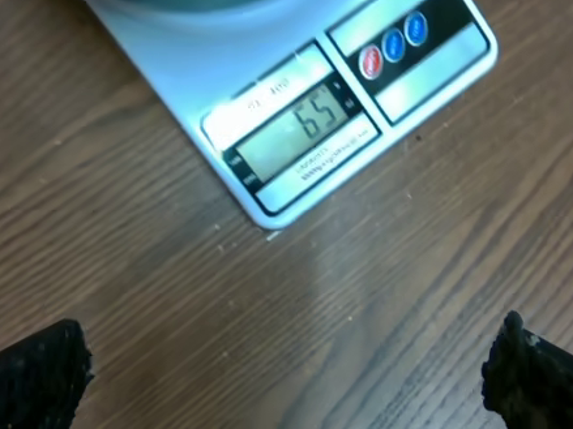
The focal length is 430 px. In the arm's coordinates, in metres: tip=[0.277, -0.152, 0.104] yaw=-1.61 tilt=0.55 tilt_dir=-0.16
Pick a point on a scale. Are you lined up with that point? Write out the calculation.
Scale: pixel (400, 38)
Spot straight below the gripper: (277, 284)
Error right in the image ≈ 0.057 m
Error up in the image ≈ 0.119 m
Image right, in the arm's axes = (cos(yaw), sin(yaw)) = (cos(-1.61), sin(-1.61)) = (-0.039, -0.999)
Image up, in the arm's axes = (-sin(yaw), cos(yaw)) = (0.999, -0.039)
Move = error right × image right + error up × image up = 0.057 × (-0.039, -0.999) + 0.119 × (0.999, -0.039) = (0.117, -0.062) m
New position = tip + move = (0.277, -0.152) + (0.117, -0.062) = (0.394, -0.214) m
Distance to move = √(0.117² + (-0.062)²) = 0.132 m
Lined up (within 0.02 m)? 0.132 ≥ 0.02, so no
